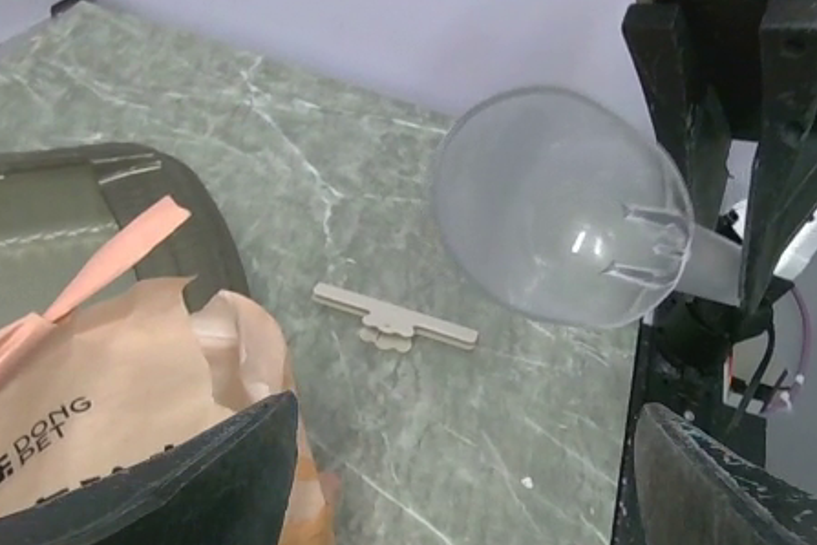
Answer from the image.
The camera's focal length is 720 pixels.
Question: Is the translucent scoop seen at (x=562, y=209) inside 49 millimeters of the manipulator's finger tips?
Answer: no

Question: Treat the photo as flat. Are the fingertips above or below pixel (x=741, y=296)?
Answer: below

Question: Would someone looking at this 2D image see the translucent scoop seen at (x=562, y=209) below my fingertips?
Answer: no

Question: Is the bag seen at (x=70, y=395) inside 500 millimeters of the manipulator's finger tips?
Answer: yes

